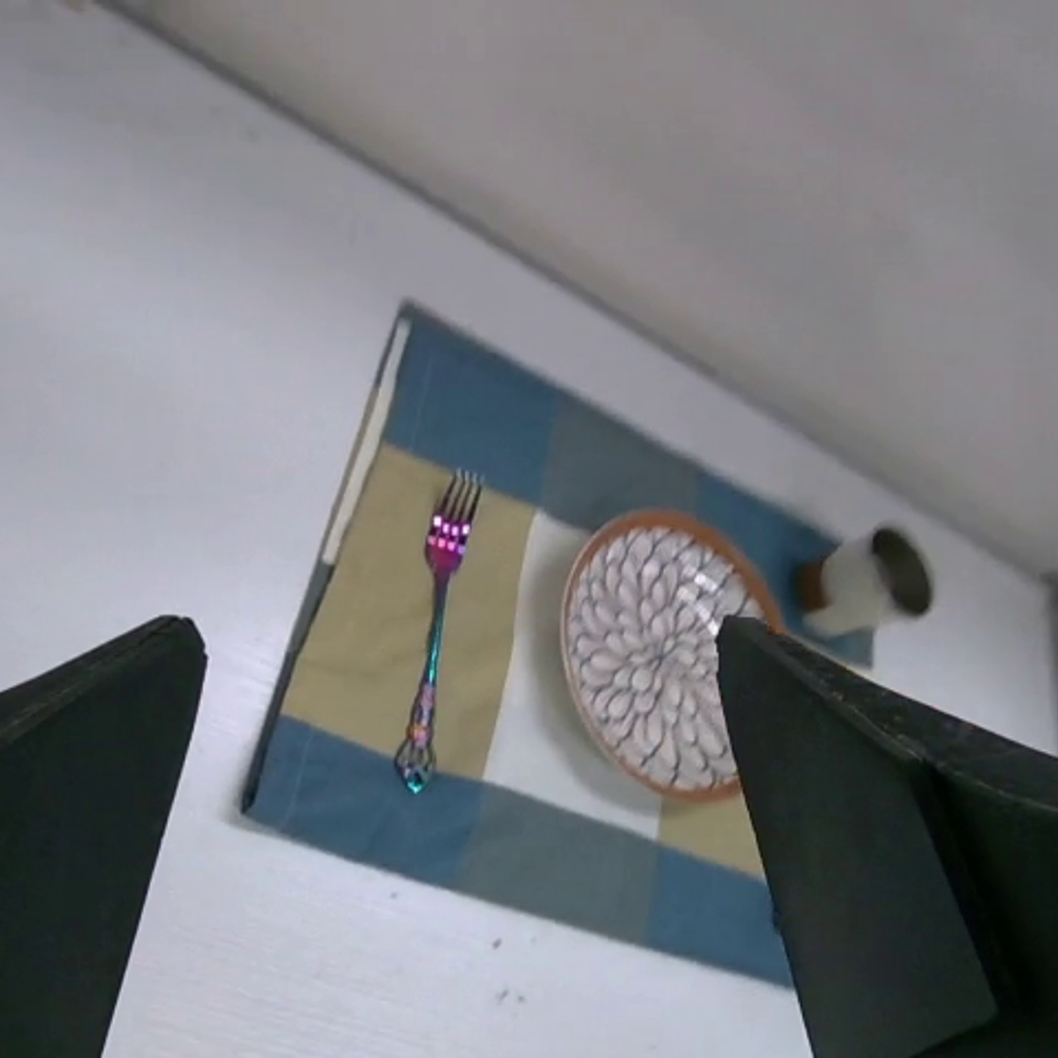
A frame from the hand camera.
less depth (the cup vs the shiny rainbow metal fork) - the shiny rainbow metal fork
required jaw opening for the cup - 0.100m
